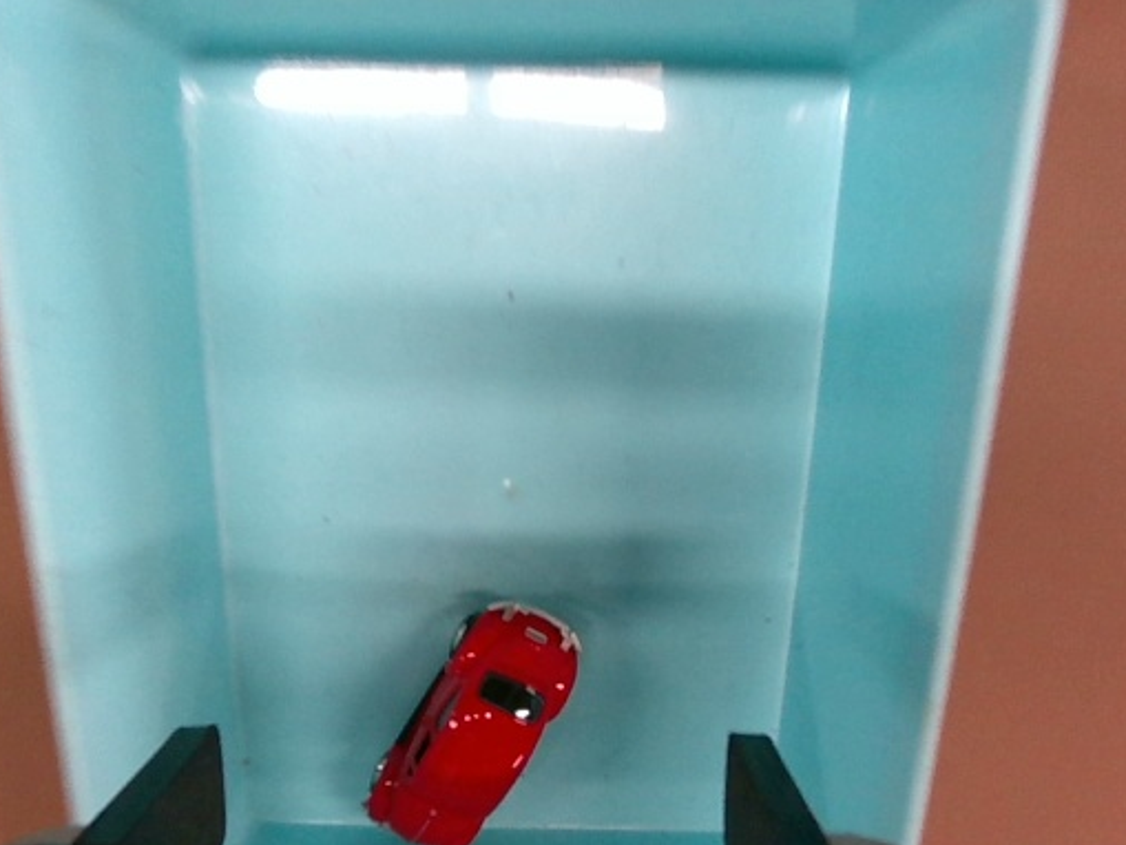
Going straight from the box at (x=102, y=394) to the toy at (x=478, y=724) covers 163 millimetres.
Physically, the toy at (x=478, y=724) is about 100 millimetres in length.
Edge to edge, the toy at (x=478, y=724) spans 45 millimetres.
Between the toy at (x=478, y=724) and the box at (x=102, y=394), the object deeper in the scene is the toy.
